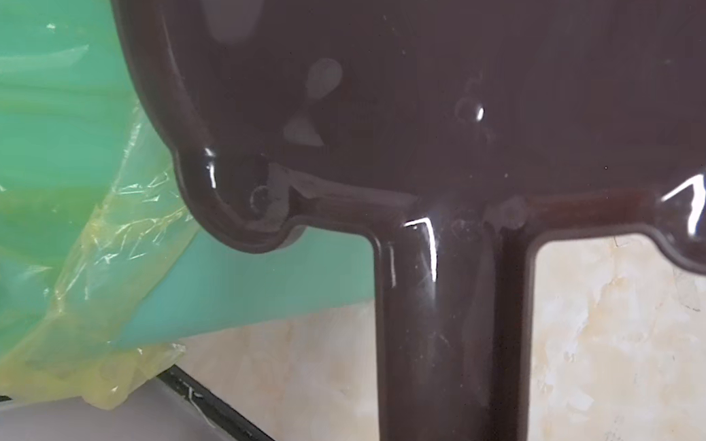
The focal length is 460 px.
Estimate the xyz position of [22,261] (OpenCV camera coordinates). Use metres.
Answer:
(-0.157, 0.021, 0.260)

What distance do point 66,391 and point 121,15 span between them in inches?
6.67

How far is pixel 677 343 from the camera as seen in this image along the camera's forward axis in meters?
0.272

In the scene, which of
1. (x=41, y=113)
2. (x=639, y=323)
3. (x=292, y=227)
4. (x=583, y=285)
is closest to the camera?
(x=292, y=227)

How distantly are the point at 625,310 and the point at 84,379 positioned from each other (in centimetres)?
31.6

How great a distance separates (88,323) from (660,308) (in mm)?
323

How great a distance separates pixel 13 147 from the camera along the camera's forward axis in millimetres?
331

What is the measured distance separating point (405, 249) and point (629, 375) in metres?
0.295

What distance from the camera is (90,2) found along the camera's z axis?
334mm

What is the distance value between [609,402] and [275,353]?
31.4 centimetres

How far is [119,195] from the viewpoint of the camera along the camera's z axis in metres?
0.171

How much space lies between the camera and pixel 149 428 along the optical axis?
545 mm

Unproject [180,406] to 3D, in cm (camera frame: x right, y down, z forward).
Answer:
(-20.2, 21.3, 59.6)

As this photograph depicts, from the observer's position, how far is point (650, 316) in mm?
283

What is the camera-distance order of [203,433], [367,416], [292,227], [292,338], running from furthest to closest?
[203,433]
[292,338]
[367,416]
[292,227]

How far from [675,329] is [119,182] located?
1.062 ft

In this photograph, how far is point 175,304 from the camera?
0.221 metres

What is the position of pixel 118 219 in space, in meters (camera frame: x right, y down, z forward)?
(-0.075, 0.001, 0.171)

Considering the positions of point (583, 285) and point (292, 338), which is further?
point (292, 338)

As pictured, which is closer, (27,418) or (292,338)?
(292,338)

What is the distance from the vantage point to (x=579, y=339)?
310 millimetres

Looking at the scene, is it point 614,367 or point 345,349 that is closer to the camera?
point 614,367

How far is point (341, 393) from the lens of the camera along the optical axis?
0.425 m
